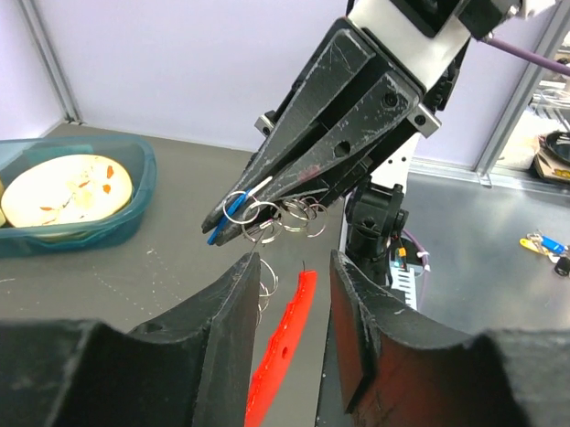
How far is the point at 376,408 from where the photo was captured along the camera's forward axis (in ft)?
0.217

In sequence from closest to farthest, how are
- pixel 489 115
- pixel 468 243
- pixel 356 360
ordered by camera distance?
pixel 356 360
pixel 468 243
pixel 489 115

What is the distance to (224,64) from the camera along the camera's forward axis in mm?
756

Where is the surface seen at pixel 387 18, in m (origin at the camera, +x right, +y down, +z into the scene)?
(0.050, -0.095, 0.173)

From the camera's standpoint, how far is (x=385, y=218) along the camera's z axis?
500 millimetres

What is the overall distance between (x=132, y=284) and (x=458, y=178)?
2.265ft

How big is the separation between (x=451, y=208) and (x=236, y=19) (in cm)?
56.5

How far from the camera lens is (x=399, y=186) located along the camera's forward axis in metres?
0.503

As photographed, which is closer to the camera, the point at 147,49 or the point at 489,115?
the point at 489,115

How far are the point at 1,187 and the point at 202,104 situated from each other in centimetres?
42.3

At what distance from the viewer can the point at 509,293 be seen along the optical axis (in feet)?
1.868

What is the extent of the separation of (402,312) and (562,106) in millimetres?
1237

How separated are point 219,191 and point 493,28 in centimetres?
61.4

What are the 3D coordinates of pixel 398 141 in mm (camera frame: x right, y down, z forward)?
(67, -43, 210)

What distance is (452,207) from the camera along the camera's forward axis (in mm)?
715

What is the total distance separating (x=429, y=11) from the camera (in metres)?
0.162

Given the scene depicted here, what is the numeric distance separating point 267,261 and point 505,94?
0.565m

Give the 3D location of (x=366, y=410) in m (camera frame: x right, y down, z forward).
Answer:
(0.016, 0.040, 0.071)

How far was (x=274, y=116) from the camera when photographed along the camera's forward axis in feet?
0.800

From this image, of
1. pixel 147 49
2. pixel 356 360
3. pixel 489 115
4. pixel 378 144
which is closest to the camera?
pixel 356 360

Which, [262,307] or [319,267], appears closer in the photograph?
[262,307]

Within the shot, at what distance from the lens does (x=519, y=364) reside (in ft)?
0.102

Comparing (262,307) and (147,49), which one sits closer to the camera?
(262,307)
